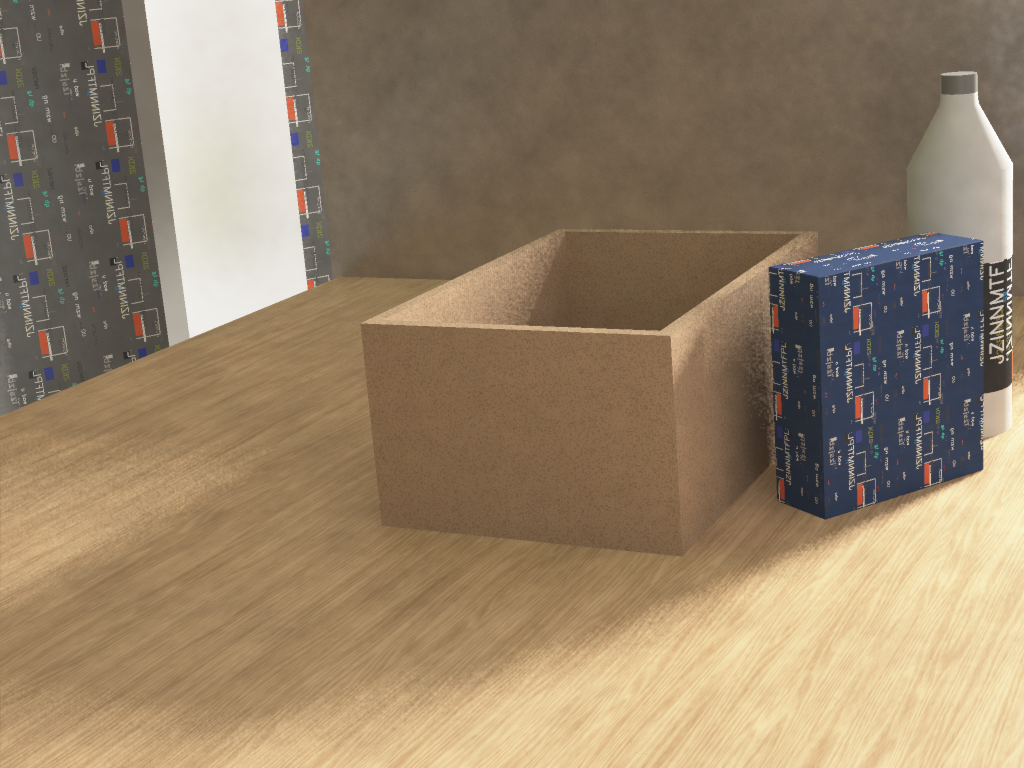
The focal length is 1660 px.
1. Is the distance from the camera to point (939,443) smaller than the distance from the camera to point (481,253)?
Yes.
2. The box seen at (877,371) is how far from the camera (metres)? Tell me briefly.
About 1.28 m from the camera.
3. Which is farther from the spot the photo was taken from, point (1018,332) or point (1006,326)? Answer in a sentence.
Point (1018,332) is deeper.
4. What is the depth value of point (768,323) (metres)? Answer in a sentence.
Its depth is about 1.40 m.
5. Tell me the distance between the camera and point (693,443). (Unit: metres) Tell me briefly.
1.25 m from the camera.
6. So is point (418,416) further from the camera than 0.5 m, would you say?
Yes.
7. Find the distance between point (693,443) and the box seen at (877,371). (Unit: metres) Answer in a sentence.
That's roughly 0.16 m.
